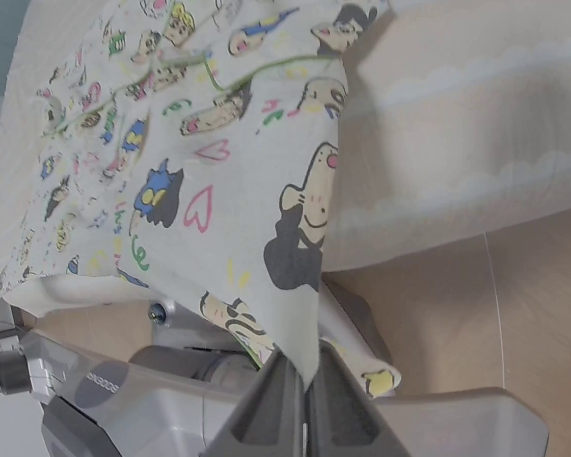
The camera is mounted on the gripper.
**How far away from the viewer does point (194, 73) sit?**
About 0.189 m.

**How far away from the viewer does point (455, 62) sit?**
About 0.138 m.

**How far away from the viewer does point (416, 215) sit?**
About 0.164 m.

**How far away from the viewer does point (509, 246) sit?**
About 0.461 m.

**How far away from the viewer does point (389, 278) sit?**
About 0.573 m.

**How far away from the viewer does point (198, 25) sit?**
About 0.219 m.

